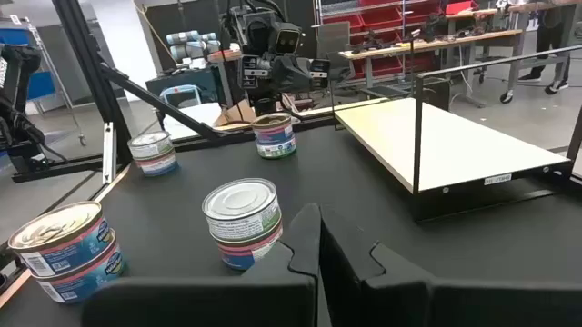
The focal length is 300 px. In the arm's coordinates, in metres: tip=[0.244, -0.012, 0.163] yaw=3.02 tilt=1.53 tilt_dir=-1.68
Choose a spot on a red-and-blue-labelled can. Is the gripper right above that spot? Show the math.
Red-and-blue-labelled can: pixel (65, 237)
Where the gripper would land: below the image
Gap right in the image ≈ -0.258 m
Gap up in the image ≈ 0.149 m
Image right, in the arm's axes = (cos(yaw), sin(yaw)) = (cos(3.02), sin(3.02)) = (-0.993, 0.121)
Image up, in the arm's axes = (-sin(yaw), cos(yaw)) = (-0.121, -0.993)
Move = gap right · image right + gap up · image up = -0.258 · (-0.993, 0.121) + 0.149 · (-0.121, -0.993) = (0.238, -0.179) m
Goal = tip + move = (0.244, -0.012) + (0.238, -0.179) = (0.482, -0.191) m
Distance to move = √(0.238² + (-0.179)²) = 0.298 m
Lined up (within 0.02 m)? 0.298 ≥ 0.02, so no
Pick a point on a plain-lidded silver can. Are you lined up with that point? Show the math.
Plain-lidded silver can: pixel (241, 209)
Where the gripper would land: below the image
Gap right in the image ≈ -0.083 m
Gap up in the image ≈ 0.176 m
Image right, in the arm's axes = (cos(yaw), sin(yaw)) = (cos(3.02), sin(3.02)) = (-0.993, 0.121)
Image up, in the arm's axes = (-sin(yaw), cos(yaw)) = (-0.121, -0.993)
Move = gap right · image right + gap up · image up = -0.083 · (-0.993, 0.121) + 0.176 · (-0.121, -0.993) = (0.061, -0.185) m
Goal = tip + move = (0.244, -0.012) + (0.061, -0.185) = (0.305, -0.197) m
Distance to move = √(0.061² + (-0.185)²) = 0.195 m
Lined up (within 0.02 m)? 0.195 ≥ 0.02, so no
